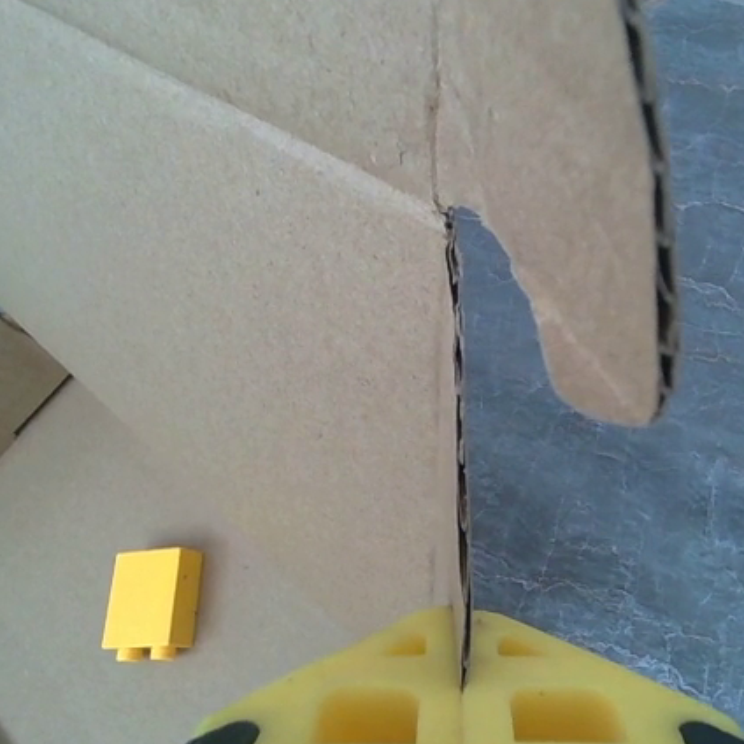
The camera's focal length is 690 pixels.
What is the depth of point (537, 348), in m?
0.290
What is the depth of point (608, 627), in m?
0.241
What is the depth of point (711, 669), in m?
0.227
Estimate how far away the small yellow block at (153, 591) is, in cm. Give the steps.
Actual size ≈ 4.2 cm
Opposite edges: (146, 654), (158, 550)
Apparent size = sqrt((158 - 146)^2 + (654 - 550)^2) = 105 px
Distance from the camera = focal length * actual size / apparent size = 690 * 4.2 / 105 = 27.6 cm
